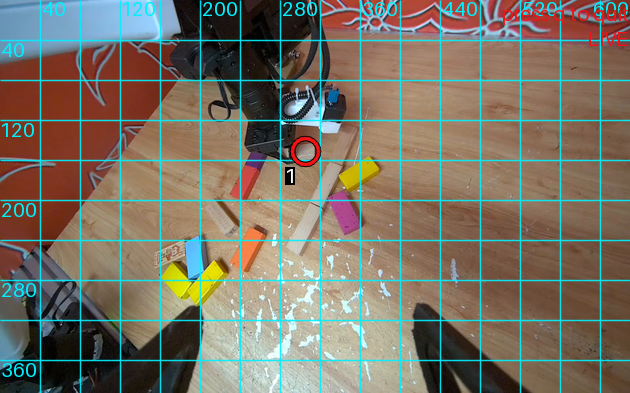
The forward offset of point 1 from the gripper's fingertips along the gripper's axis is 33.4 centimetres.
